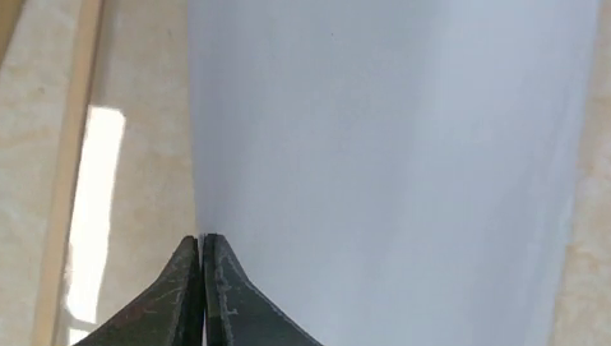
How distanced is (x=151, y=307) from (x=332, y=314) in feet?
1.280

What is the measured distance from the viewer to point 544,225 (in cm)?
51.4

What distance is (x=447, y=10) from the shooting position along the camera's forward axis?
1.498 feet

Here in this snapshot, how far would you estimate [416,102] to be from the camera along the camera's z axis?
0.460 metres

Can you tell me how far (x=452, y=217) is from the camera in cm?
48.5

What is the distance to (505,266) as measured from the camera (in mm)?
507

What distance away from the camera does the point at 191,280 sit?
106mm

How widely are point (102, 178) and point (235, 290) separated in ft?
1.270

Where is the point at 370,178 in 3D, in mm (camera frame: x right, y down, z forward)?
(50, 4, 460)

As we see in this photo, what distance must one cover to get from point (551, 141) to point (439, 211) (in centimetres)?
11.6

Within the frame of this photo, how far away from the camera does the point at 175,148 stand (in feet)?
1.506

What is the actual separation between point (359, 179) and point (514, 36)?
17.4 centimetres

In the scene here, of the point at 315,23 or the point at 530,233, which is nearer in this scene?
the point at 315,23

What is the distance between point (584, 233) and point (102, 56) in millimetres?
443

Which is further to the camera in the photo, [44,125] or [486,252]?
[486,252]

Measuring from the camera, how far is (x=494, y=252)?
1.647ft

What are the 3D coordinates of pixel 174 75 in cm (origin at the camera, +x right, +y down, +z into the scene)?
(-11.1, -8.2, 45.3)

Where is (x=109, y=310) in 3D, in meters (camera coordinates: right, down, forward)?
(-0.172, 0.121, 0.463)

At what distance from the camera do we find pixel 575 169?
515 millimetres

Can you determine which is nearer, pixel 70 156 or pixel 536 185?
pixel 70 156

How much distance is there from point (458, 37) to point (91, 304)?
0.380 meters
